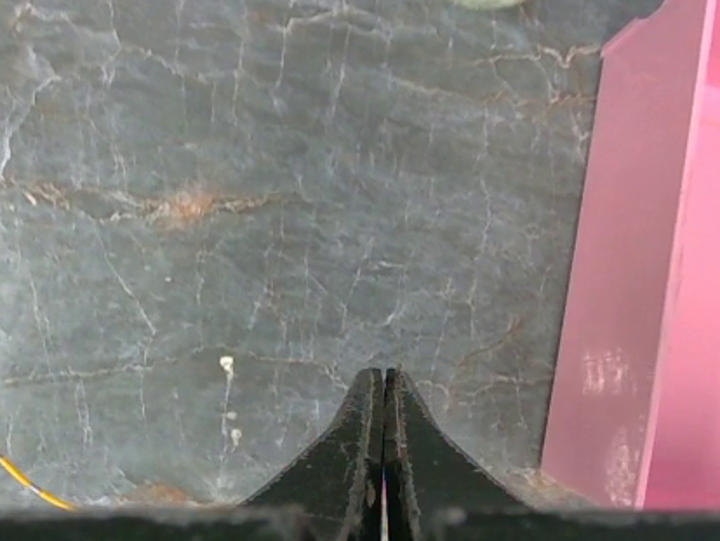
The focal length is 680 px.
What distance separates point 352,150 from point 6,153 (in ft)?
0.38

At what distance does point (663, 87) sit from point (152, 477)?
0.690 feet

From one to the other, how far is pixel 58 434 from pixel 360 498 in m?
0.18

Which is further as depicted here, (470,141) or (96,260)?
(470,141)

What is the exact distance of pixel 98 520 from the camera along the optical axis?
34 millimetres

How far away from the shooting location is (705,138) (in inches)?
10.42

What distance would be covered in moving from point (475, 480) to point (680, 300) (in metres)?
0.20

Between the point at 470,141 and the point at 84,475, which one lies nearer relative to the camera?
the point at 84,475

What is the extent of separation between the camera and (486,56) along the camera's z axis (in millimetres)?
258

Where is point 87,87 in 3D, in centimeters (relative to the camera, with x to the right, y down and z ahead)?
(-9.3, -6.2, 23.9)

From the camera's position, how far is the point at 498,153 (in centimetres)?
25.6

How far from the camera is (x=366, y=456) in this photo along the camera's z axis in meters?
0.10

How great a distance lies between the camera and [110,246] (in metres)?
0.24

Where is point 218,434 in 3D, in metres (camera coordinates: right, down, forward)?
(-0.049, 0.057, 0.235)

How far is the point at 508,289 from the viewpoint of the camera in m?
0.25

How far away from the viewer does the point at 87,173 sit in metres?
0.24

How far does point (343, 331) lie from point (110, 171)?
0.318 feet

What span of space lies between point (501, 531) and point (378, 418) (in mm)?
83

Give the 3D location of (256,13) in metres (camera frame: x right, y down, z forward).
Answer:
(-0.037, -0.091, 0.249)

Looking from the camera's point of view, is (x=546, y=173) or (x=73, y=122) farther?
(x=546, y=173)

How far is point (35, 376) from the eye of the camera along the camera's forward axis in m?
0.23
